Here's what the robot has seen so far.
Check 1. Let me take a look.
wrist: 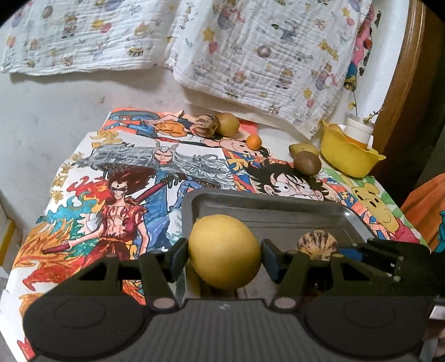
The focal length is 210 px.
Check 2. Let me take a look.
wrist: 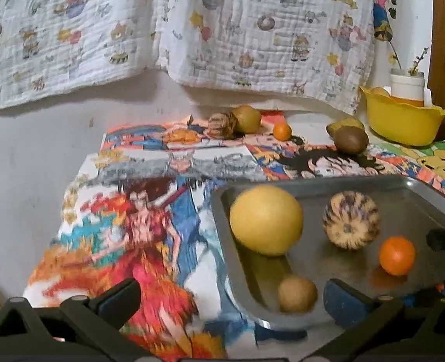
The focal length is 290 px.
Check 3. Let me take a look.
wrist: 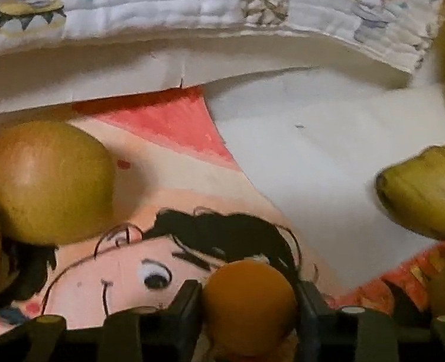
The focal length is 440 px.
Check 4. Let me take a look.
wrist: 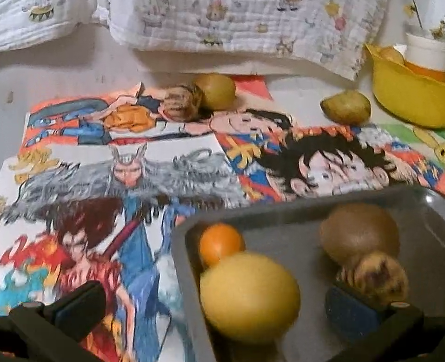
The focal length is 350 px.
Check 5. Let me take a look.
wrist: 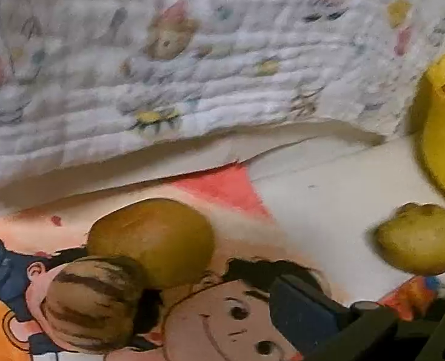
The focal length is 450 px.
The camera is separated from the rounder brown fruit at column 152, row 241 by 23.9 centimeters.
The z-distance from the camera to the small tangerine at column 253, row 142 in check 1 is 43.6 centimeters.
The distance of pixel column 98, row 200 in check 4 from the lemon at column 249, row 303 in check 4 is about 18.0 centimeters.
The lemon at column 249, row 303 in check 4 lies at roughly 18.1 centimeters from the camera.
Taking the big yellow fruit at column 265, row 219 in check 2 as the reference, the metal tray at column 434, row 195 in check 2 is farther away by 9.8 centimeters.
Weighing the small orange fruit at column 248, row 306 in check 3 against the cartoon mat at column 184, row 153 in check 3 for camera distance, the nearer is the small orange fruit.
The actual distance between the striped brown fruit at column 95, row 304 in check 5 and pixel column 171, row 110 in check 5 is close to 11.2 centimeters.
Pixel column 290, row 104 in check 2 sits 60.5 centimeters from the camera.
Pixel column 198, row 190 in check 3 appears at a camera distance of 22.9 centimeters.
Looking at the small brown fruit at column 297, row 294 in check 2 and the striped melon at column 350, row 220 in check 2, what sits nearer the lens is the small brown fruit.
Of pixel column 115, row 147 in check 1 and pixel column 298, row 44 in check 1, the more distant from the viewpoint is pixel column 298, row 44 in check 1.
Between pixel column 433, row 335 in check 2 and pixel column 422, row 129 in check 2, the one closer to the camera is pixel column 433, row 335 in check 2.
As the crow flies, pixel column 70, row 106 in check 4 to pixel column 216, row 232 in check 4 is 33.8 centimeters.
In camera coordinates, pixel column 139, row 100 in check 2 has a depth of 55.4 centimeters.
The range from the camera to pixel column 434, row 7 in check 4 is 56.4 centimeters.
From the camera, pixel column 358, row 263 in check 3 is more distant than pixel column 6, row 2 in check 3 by 5.3 centimeters.
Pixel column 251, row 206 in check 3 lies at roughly 22.6 centimeters from the camera.
